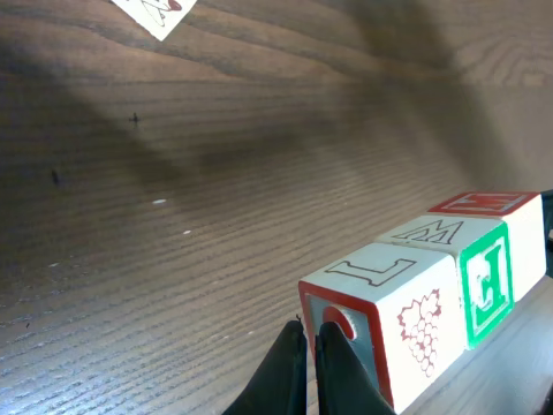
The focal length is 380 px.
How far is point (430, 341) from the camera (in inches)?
3.53

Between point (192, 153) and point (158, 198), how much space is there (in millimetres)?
27

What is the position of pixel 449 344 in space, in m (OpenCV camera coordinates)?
(0.046, 0.036, 0.094)

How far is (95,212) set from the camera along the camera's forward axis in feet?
0.488

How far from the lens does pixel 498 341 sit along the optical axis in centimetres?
35.3

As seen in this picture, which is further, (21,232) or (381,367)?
(21,232)

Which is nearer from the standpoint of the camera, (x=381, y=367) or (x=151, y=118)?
(x=381, y=367)

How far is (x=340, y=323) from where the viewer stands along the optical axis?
89mm

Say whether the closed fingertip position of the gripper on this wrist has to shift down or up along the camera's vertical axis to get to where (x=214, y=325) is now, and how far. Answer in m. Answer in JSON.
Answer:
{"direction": "down", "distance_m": 0.020}

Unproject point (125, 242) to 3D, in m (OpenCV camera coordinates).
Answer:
(-0.059, 0.014, 0.154)

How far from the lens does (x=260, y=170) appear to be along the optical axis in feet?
0.650

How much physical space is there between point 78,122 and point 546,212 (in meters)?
0.181

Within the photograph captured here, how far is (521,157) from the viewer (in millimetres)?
449

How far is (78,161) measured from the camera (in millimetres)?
148

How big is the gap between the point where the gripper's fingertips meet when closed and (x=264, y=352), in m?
0.102

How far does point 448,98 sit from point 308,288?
313mm

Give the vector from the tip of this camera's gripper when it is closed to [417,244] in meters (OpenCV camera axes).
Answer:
(0.032, -0.023, 0.009)

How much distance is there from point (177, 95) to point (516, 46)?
1.691ft

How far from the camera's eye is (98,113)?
153 millimetres

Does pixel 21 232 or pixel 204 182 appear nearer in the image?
pixel 21 232

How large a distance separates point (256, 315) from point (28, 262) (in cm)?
9.7

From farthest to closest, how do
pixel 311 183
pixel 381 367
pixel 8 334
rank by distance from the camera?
pixel 311 183, pixel 8 334, pixel 381 367

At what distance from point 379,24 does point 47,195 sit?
0.252 metres

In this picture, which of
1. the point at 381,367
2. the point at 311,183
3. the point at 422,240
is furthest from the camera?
the point at 311,183

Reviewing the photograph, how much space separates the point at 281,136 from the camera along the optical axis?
0.209 metres

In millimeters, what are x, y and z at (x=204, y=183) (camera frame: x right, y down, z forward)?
(-33, -11, 178)

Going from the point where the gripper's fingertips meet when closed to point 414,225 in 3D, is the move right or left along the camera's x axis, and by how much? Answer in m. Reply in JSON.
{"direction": "right", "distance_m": 0.037}
